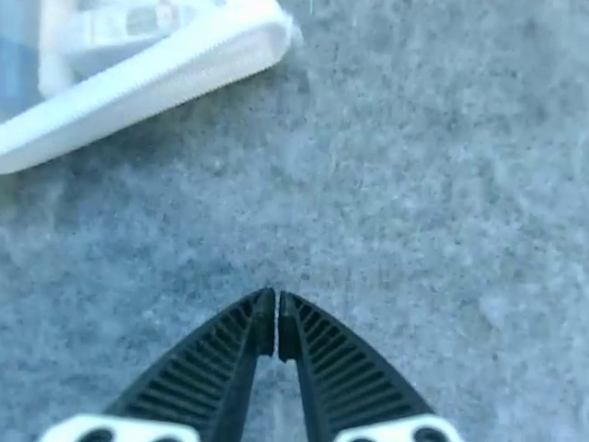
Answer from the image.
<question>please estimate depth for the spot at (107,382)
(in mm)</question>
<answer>144mm</answer>
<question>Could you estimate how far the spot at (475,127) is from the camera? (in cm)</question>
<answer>15.4cm</answer>
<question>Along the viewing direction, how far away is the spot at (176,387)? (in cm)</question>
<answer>8.5cm</answer>
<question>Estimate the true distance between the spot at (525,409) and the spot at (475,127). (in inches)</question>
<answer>3.9in</answer>
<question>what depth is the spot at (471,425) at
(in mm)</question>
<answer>135mm</answer>
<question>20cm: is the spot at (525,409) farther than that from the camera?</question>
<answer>no</answer>
